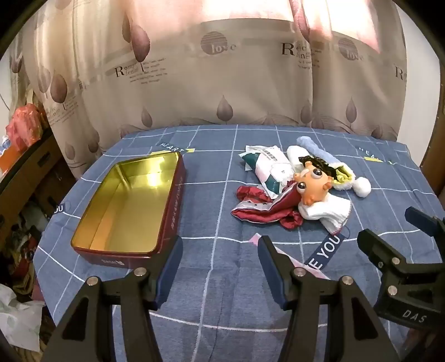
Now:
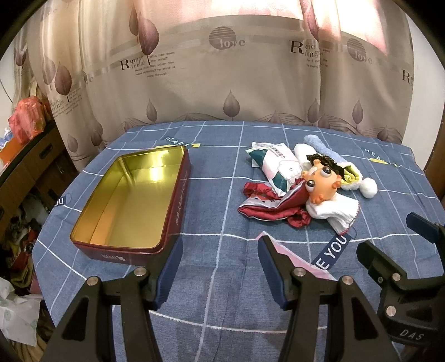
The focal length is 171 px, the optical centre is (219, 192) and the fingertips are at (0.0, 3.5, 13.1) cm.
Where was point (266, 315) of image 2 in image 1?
[260, 314]
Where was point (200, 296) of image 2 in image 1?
[195, 296]
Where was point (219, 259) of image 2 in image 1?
[214, 261]
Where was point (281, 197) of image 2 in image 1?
[273, 199]
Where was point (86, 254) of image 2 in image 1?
[86, 260]
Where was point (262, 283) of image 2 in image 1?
[255, 283]
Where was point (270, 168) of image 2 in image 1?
[262, 172]
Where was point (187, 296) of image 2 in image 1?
[183, 297]
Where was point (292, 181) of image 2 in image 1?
[284, 183]
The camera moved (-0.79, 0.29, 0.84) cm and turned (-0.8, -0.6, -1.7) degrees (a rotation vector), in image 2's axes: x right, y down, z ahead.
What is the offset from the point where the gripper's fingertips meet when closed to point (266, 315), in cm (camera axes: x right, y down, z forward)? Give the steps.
In image 1: (260, 314)
Lens distortion: too large to triangulate
Depth ≈ 14.4 cm
Right of the camera ≈ 5.1 cm
Down from the camera ≈ 13.3 cm
Offset = (right, down, depth) - fingertips = (5.1, 13.3, 14.4) - (0.0, 3.5, 13.1) = (5.1, 9.8, 1.3) cm
Between the fingers? no
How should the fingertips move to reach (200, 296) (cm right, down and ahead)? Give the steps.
In image 1: (195, 296)
Lens distortion: too large to triangulate
Depth ≈ 16.4 cm
Right of the camera ≈ -2.2 cm
Down from the camera ≈ 11.5 cm
Offset = (right, down, depth) - fingertips = (-2.2, 11.5, 16.4) - (0.0, 3.5, 13.1) = (-2.2, 8.0, 3.3) cm
Between the fingers? no
